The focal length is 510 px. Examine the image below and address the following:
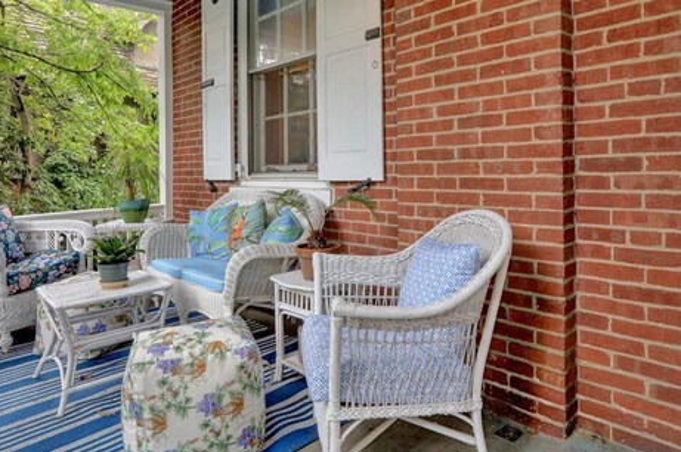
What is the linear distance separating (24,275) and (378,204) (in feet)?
7.79

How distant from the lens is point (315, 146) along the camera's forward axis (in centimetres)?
360

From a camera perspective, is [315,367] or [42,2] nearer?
[315,367]

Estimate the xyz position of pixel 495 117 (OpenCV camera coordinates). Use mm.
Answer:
(654, -458, 2129)

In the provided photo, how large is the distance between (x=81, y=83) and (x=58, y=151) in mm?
1139

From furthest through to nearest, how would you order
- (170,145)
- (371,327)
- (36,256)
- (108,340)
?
(170,145) → (36,256) → (108,340) → (371,327)

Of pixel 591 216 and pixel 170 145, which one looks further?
pixel 170 145

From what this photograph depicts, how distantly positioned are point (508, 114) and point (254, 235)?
1834 mm

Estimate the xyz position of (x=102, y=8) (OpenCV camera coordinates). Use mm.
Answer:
(-3139, -2882, 6722)

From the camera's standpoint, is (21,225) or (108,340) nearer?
(108,340)

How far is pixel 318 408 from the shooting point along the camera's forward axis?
1.80m

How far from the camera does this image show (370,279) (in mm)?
2219

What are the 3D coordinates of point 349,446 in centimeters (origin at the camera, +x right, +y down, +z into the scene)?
(4, 87, 206)

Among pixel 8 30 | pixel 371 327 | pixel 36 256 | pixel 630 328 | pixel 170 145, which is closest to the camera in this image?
pixel 371 327

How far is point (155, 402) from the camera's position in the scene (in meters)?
1.84

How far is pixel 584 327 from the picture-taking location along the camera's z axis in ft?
6.71

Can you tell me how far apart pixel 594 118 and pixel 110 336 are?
2.40 metres

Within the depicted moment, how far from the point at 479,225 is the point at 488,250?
0.11m

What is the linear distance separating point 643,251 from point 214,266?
2354mm

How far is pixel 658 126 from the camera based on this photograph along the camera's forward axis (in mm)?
1794

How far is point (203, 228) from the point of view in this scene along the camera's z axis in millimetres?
3744

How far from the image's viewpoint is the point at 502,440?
2.08 metres

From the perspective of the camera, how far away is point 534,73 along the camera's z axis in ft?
6.52
